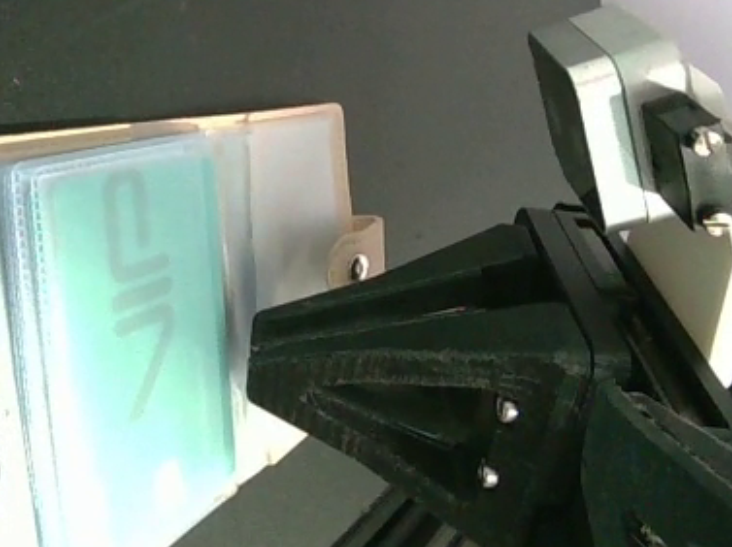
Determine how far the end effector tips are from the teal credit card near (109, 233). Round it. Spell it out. Eight centimetres
